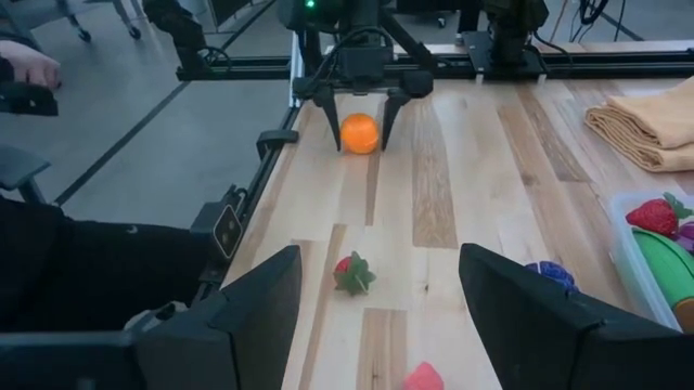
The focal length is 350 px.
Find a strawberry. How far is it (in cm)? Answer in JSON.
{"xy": [656, 217], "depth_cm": 31.1}
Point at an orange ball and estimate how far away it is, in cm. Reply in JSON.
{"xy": [360, 126], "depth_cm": 47.4}
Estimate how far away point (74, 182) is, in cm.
195.6
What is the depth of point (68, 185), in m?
1.93
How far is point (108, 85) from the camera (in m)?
2.93
